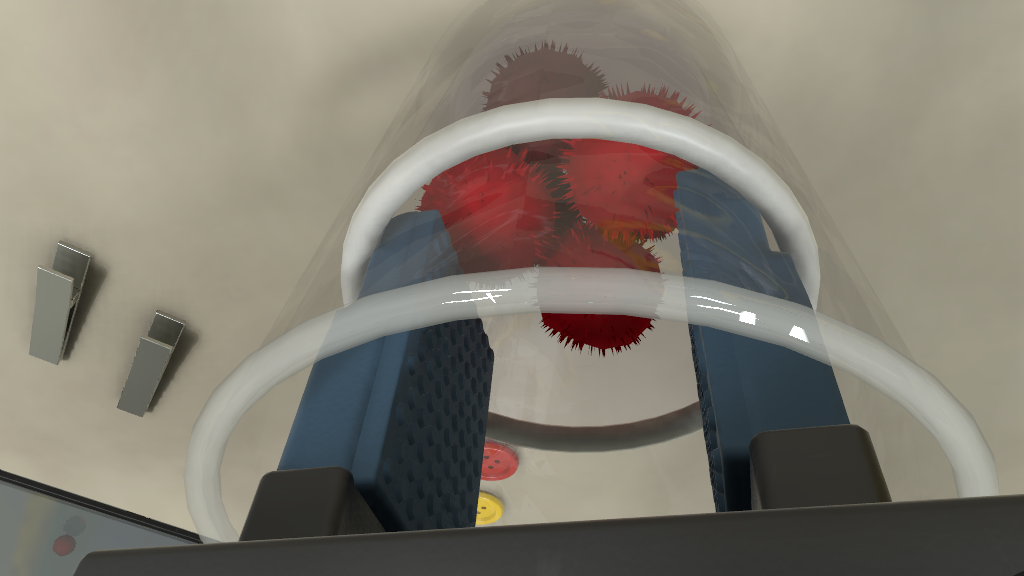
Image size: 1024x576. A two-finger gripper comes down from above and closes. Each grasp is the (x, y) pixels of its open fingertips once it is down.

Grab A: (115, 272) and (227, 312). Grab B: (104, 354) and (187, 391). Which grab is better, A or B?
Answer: B

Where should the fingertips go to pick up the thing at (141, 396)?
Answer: [[98, 349], [198, 387]]

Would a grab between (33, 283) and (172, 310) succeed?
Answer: No

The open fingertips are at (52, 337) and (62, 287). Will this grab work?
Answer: No

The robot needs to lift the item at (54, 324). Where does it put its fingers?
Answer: [[1, 286], [112, 331]]

